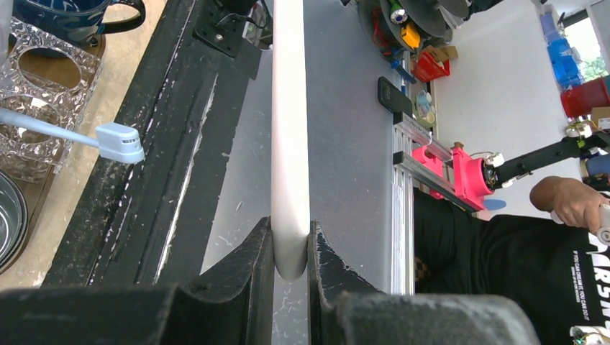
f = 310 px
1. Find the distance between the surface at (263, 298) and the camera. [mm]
90 mm
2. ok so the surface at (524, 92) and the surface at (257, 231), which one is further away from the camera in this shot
the surface at (524, 92)
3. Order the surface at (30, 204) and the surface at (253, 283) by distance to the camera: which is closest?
the surface at (253, 283)
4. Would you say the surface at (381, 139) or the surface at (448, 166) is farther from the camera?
the surface at (448, 166)
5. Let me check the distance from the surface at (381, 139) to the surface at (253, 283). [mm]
673 mm
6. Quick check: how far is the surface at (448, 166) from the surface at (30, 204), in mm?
921 mm
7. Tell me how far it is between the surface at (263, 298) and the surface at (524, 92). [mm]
2727 mm
